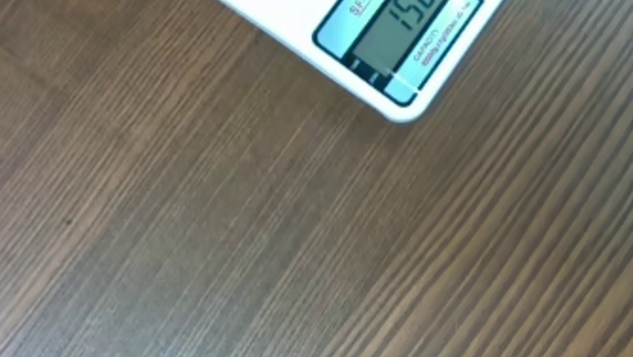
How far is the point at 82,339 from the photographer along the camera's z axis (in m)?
0.30

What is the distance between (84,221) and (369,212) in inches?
5.26

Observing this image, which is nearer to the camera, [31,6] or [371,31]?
[371,31]

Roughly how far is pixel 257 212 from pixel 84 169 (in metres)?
0.08

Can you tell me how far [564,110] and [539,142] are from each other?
0.82 inches

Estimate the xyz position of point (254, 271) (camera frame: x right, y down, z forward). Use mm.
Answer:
(-28, 44, 298)

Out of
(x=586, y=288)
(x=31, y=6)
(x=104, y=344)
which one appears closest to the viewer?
(x=586, y=288)

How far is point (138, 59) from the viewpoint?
317mm

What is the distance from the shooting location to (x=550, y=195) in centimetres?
28.8

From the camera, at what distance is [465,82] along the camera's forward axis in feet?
0.98

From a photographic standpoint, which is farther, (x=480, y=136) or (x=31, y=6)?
(x=31, y=6)

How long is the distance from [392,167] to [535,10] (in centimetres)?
10.9

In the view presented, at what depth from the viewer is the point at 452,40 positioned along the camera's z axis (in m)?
0.28

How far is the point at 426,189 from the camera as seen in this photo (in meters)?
0.29

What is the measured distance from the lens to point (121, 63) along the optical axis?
0.32m

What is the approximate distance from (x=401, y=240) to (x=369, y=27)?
10.1cm

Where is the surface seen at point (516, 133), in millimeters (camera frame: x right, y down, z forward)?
(99, -23, 293)

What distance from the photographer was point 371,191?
0.975 ft

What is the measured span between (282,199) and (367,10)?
0.10 m

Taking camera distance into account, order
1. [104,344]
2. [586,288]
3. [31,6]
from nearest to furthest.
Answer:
[586,288]
[104,344]
[31,6]

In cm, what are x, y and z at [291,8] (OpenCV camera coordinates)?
(-1.0, -7.8, 28.9)

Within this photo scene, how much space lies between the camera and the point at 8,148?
0.32 m
